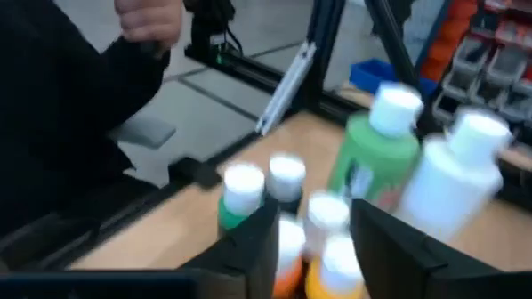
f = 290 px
**Question:** Turn the image a quarter turn counterclockwise. Which of the white cap at (398,103) or the large white bottle at (455,182) would then be further left?
**Answer:** the white cap

**Question:** Of the left or right border of the picture, which does the green bottle at (378,154) sit away from?
**Answer:** left

